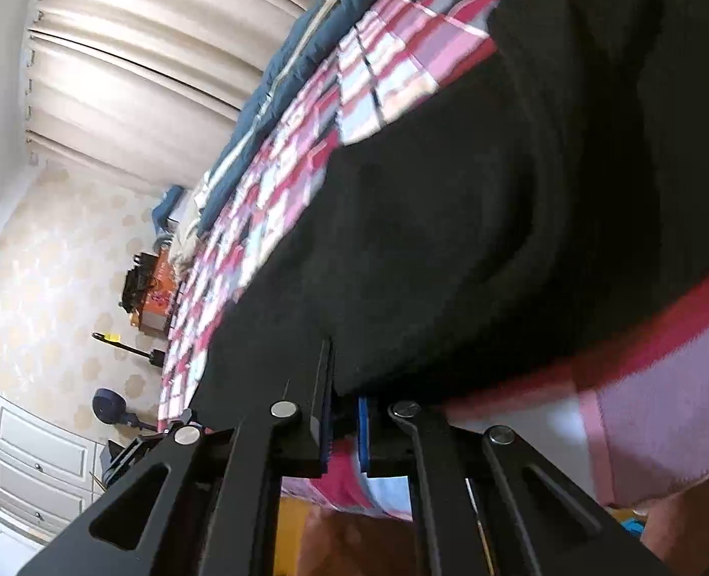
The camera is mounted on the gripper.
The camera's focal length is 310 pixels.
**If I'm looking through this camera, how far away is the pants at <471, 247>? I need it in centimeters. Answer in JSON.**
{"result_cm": 12.3}

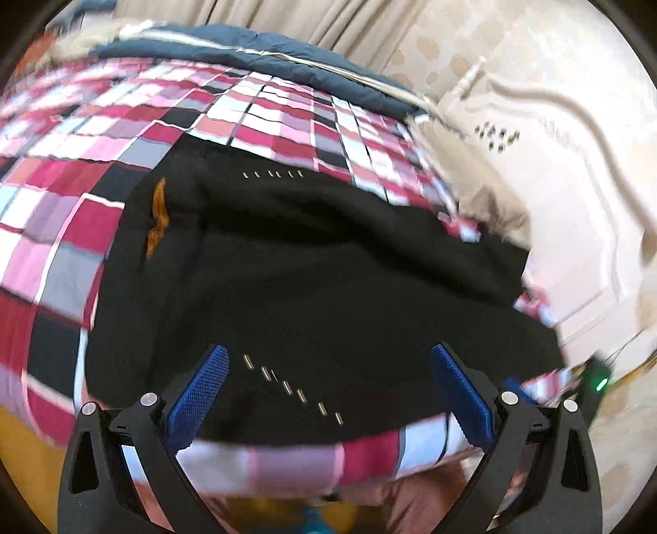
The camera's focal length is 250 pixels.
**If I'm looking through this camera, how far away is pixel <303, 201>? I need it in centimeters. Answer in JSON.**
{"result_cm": 23.8}

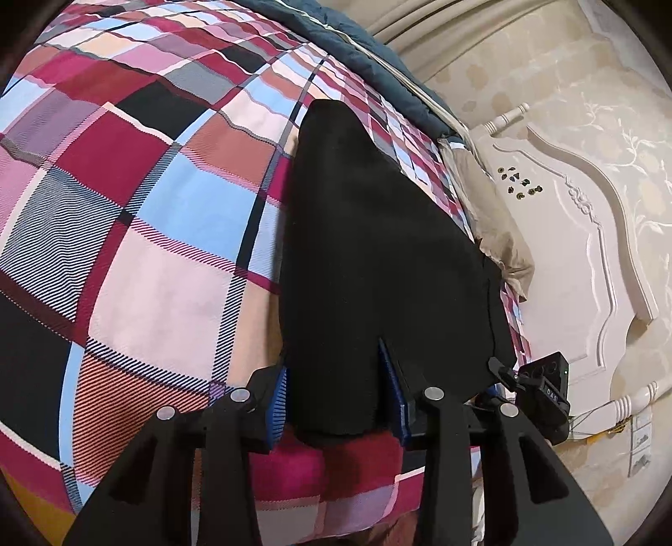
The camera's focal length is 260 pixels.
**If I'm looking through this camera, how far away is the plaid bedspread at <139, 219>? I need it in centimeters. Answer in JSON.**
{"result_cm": 9.7}

